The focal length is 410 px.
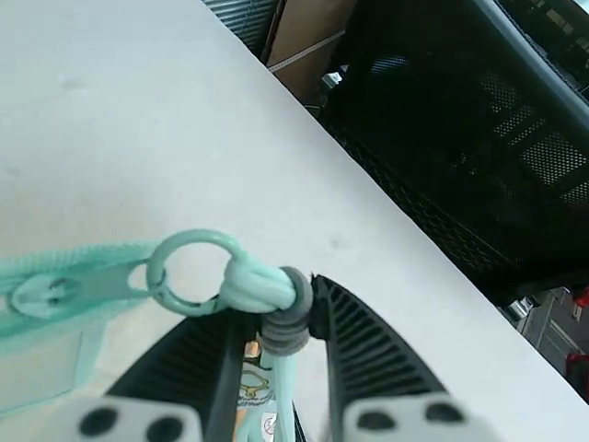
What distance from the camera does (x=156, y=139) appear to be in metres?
0.376

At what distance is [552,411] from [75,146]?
1.672 feet

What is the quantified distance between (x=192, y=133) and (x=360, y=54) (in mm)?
264

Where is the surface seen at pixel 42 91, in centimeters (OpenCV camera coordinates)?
(-22.0, -10.9, 35.1)

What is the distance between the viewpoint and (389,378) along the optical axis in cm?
8.8

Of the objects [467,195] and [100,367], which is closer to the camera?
[100,367]

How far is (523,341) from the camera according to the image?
0.449 metres

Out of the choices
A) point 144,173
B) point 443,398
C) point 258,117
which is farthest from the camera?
point 258,117

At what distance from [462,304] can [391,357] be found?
37.7cm

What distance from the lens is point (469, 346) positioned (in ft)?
1.352

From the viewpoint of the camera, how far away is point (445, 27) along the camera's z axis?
44.6 centimetres

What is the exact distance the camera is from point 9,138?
31.8cm

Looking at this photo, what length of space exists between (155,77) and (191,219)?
0.162 metres

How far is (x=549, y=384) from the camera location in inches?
17.12

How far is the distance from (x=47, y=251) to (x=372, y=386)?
0.281m

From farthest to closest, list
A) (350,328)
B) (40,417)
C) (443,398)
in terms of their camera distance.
(40,417) → (350,328) → (443,398)

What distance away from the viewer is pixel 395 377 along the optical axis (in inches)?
3.48

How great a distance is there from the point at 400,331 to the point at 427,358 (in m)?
0.034

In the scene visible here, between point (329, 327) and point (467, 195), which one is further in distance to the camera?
point (467, 195)

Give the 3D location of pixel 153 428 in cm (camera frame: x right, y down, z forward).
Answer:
(-2.6, 3.6, 7.3)

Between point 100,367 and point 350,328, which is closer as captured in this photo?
point 350,328

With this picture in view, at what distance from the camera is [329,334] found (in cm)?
10.6

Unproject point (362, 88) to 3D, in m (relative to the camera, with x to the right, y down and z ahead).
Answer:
(0.078, -0.178, 0.558)
